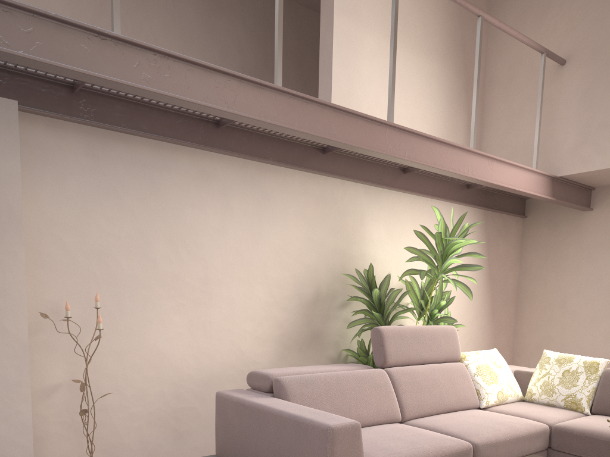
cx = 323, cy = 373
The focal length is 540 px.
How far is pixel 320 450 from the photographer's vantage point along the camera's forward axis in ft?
7.41

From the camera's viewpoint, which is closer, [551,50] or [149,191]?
[149,191]

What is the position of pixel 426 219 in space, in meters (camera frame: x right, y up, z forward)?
(0.92, 1.37, 4.81)

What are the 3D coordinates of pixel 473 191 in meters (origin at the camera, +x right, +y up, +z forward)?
(1.44, 1.73, 5.16)

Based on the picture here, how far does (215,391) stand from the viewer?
3.70 meters

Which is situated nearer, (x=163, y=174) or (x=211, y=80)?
(x=211, y=80)

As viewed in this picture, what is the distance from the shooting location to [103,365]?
126 inches

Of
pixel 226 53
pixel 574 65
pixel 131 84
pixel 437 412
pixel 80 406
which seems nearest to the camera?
pixel 131 84

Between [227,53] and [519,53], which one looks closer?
[519,53]

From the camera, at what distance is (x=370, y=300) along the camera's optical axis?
412 centimetres

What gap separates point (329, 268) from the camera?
4195 mm

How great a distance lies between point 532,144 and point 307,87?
2595 mm

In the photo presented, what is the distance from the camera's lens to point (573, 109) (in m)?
4.60

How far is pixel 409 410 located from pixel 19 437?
2.16 m

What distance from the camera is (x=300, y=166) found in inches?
153

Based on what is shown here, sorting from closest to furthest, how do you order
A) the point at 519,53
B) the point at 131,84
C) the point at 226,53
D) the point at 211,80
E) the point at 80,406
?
the point at 131,84 → the point at 211,80 → the point at 80,406 → the point at 519,53 → the point at 226,53

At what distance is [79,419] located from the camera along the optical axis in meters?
3.16

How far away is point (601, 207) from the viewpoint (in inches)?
202

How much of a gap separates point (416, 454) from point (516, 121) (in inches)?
153

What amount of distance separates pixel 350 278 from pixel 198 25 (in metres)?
3.04

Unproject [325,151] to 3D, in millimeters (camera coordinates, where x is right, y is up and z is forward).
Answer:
(17, 1636, 3990)

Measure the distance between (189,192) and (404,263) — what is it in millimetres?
2024

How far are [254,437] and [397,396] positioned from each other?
102 cm
